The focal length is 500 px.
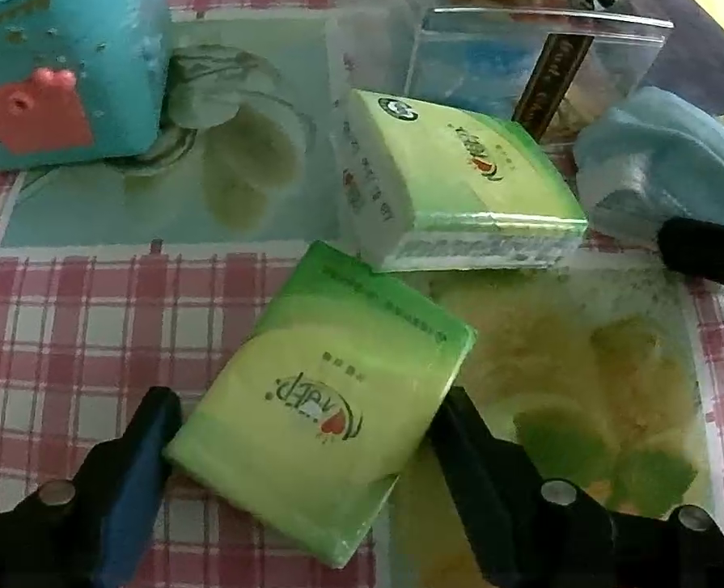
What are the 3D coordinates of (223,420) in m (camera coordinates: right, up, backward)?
(-0.029, -0.027, -0.100)

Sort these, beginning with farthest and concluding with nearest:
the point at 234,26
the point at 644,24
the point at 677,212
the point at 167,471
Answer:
the point at 234,26 > the point at 677,212 > the point at 644,24 > the point at 167,471

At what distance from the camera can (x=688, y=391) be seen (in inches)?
5.57

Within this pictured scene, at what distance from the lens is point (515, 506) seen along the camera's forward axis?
0.077m

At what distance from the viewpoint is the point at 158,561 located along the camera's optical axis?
0.350 feet

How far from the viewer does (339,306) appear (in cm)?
11.3

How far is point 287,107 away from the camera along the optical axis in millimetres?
167

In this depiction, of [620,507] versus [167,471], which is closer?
[167,471]

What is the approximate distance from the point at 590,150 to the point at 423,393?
11.2 centimetres

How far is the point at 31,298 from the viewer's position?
0.418 ft

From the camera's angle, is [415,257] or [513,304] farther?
[513,304]

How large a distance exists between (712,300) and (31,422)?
0.233 m

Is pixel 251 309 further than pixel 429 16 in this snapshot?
Yes

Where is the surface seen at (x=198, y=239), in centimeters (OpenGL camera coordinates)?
(-4.8, 1.6, -14.2)

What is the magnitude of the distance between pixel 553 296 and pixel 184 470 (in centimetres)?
11.6

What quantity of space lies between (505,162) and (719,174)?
0.091m

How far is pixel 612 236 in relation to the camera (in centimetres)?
16.0

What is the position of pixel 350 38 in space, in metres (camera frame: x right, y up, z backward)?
(-0.002, 0.104, -0.184)

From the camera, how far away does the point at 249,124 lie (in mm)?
162

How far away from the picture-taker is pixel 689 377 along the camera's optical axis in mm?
143

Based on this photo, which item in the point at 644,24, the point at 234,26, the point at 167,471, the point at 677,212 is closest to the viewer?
the point at 167,471

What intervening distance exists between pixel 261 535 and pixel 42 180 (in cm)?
13.6

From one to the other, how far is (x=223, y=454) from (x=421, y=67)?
0.351 ft
